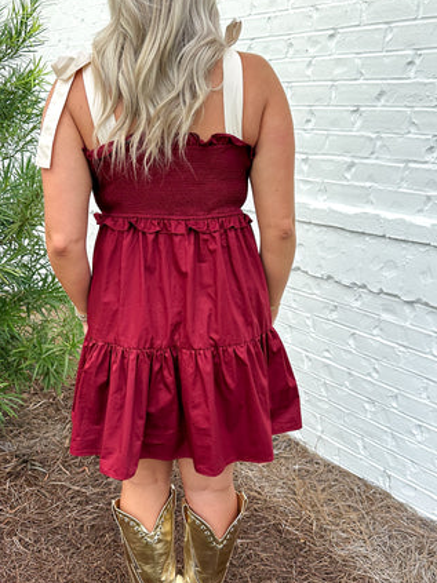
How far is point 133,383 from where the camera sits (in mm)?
1324

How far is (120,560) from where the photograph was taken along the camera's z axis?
6.56 ft

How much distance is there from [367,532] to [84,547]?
3.34ft

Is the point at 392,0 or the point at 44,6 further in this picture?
the point at 44,6

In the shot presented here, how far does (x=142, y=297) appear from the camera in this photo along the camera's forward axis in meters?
1.32

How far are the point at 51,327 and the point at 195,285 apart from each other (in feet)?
5.01

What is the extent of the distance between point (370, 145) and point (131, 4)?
3.78 feet

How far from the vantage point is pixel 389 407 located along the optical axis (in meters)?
2.26

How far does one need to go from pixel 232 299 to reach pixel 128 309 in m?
0.24

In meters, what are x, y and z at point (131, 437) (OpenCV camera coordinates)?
(-0.20, 0.33, 1.34)

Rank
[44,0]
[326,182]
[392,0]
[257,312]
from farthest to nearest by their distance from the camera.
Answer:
[44,0] → [326,182] → [392,0] → [257,312]

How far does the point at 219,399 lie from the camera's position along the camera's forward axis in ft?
4.53

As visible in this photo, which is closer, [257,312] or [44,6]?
[257,312]

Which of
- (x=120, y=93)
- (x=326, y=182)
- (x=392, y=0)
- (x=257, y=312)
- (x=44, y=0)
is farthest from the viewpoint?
(x=44, y=0)

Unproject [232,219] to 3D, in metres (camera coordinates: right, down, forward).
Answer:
(0.03, -0.17, 1.38)

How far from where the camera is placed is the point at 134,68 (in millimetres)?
1192

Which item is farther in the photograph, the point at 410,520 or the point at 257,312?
the point at 410,520

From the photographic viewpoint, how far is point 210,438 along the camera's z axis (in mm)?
1352

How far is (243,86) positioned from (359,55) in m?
1.00

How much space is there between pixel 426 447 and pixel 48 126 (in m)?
1.70

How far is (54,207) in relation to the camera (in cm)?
130

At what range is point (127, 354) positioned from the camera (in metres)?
1.34

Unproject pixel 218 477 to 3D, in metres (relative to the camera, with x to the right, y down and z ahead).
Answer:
(0.00, 0.47, 1.50)
